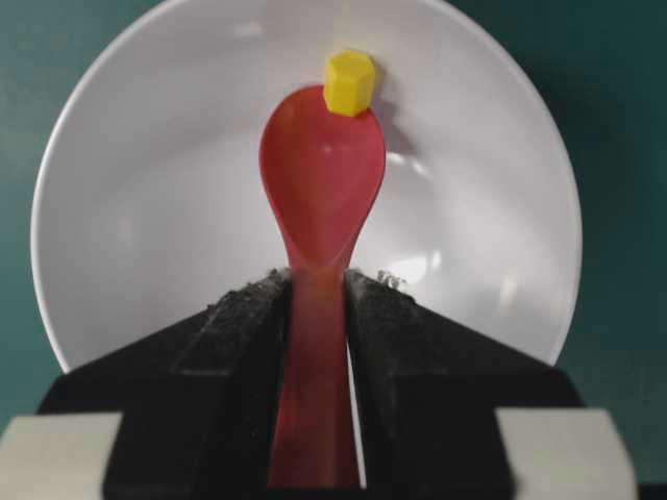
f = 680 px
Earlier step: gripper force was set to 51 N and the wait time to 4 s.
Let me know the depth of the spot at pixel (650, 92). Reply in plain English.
From the viewpoint of this photo, the spot at pixel (650, 92) is 0.239 metres away.
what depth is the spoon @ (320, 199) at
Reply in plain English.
The spoon @ (320, 199) appears at a camera distance of 0.167 metres.
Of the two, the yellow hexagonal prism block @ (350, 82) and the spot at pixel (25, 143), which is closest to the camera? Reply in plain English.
Comparing how far the yellow hexagonal prism block @ (350, 82) and the spot at pixel (25, 143) are from the camera, the nearer is the yellow hexagonal prism block @ (350, 82).
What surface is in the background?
A dark green surface
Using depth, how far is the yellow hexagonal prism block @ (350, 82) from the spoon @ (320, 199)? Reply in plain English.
The vector from the yellow hexagonal prism block @ (350, 82) to the spoon @ (320, 199) has a length of 0.038 metres.
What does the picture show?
A black gripper holds a red spoon in a white bowl, with a small yellow block at the spoon's tip.
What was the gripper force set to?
51 N
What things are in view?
Red spoon, yellow block, white bowl, black gripper
